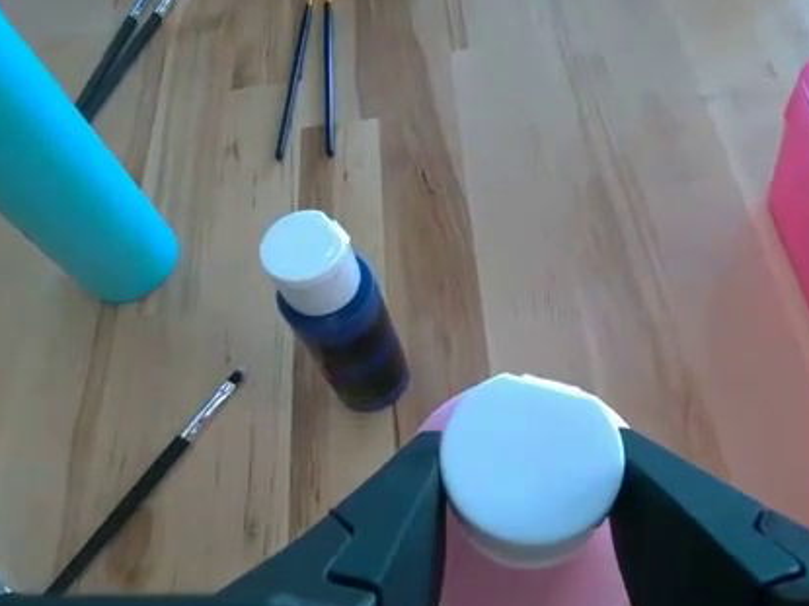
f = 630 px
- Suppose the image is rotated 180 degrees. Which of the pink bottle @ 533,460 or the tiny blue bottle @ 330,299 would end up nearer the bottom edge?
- The tiny blue bottle.
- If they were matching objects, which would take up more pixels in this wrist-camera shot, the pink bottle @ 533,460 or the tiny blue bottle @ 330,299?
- The pink bottle.
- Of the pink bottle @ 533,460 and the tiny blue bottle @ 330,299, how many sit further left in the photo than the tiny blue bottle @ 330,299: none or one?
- None.
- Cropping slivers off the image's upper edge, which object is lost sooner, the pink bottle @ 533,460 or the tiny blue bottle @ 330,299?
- The tiny blue bottle.
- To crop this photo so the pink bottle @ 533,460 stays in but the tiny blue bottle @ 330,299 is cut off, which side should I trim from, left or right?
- Left.
